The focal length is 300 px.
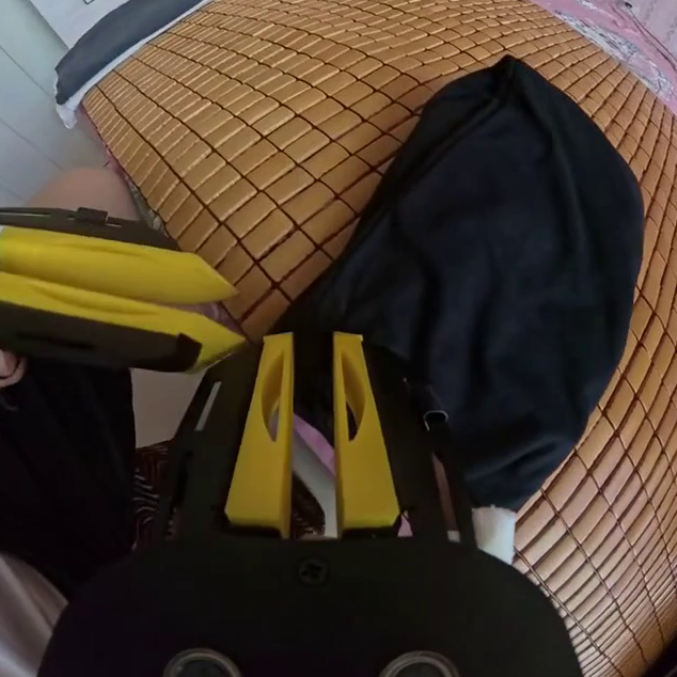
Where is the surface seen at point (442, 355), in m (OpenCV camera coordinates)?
(0.053, 0.008, 0.149)

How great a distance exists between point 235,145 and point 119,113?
0.639 ft

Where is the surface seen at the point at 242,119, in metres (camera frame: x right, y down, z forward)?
(-0.074, -0.177, 0.195)

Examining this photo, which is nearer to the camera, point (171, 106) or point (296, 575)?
point (296, 575)

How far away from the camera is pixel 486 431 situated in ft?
0.472

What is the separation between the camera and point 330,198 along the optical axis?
177mm

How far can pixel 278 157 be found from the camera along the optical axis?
0.185 m

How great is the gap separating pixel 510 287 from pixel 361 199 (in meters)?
0.103

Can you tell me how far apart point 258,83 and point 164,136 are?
0.316 feet

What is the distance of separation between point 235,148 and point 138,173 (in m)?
0.089

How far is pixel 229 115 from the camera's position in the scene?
0.197 m

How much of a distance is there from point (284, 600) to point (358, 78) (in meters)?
0.312

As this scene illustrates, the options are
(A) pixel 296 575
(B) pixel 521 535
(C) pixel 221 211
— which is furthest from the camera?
(C) pixel 221 211

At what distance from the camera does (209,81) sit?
21.1 cm

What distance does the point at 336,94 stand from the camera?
0.196m

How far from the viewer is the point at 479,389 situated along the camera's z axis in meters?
0.148

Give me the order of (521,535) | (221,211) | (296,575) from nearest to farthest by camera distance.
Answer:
(296,575) → (521,535) → (221,211)

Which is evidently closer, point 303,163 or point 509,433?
point 509,433

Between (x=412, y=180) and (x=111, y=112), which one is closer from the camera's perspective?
(x=412, y=180)

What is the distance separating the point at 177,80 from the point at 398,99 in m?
0.236

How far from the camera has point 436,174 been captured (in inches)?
6.13

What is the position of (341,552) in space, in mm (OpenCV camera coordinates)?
(1, 39, 47)

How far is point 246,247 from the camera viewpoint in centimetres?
17.9
